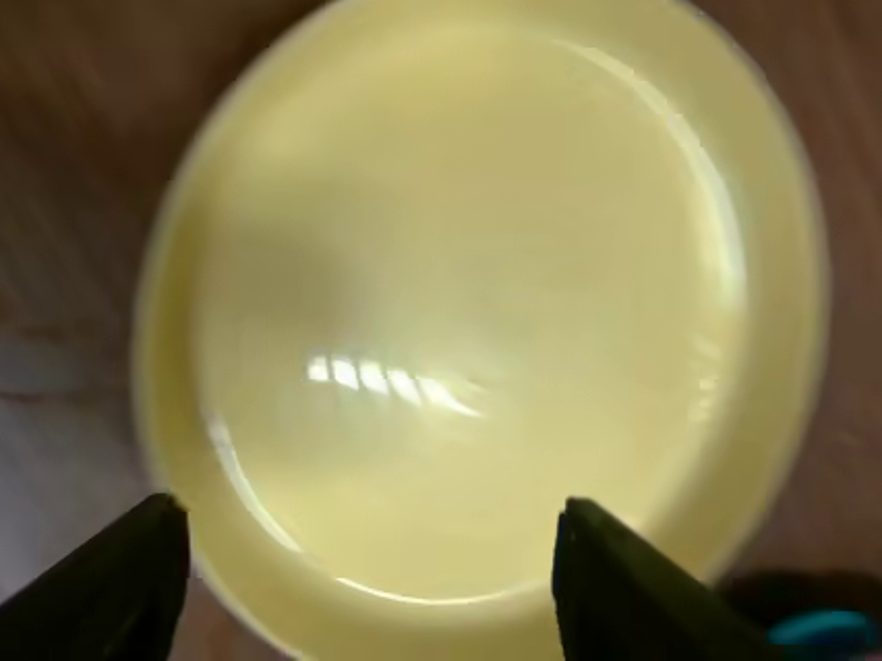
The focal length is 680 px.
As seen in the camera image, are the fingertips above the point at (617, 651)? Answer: yes
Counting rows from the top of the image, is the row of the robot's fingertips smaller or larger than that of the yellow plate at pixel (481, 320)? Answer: larger
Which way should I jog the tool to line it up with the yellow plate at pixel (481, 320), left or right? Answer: right
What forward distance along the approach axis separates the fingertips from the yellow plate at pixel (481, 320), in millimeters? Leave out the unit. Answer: 94
